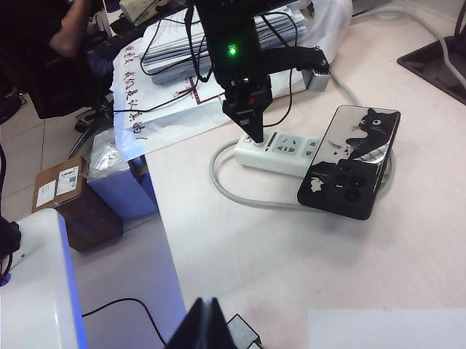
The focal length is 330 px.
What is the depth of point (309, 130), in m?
0.508
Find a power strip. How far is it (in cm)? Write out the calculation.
Position in the image: (287, 153)
Opposite edges: (271, 171), (280, 130)
Apparent span = sqrt((280 - 271)**2 + (171 - 130)**2) = 42 px
Actual span ~ 6.0 cm
Distance = focal length * actual span / apparent span = 330 * 6.0 / 42 = 47.1 cm
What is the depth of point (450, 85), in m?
0.497
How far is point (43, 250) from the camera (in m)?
0.488
